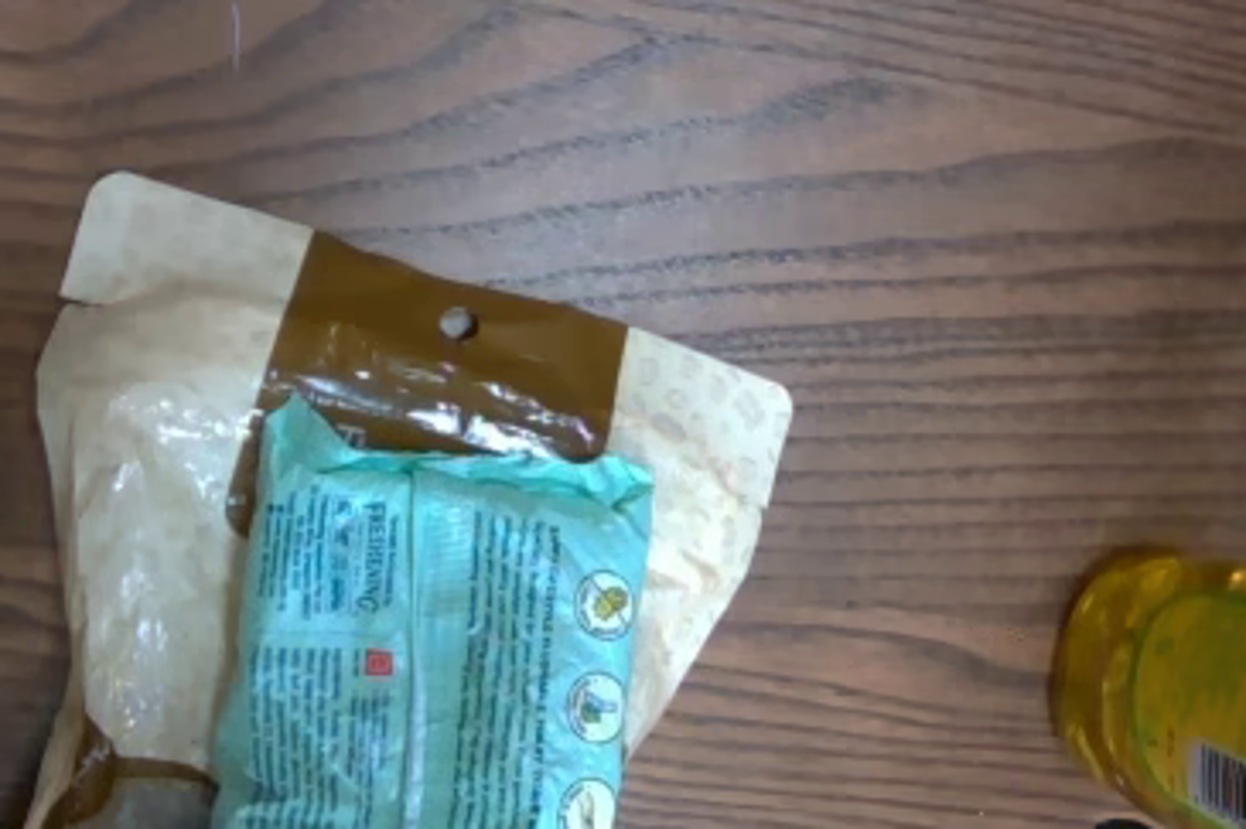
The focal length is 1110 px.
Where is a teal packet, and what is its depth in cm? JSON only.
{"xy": [438, 598], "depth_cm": 20.0}
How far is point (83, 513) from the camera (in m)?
0.21
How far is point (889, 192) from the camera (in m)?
0.25
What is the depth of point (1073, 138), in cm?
25.3
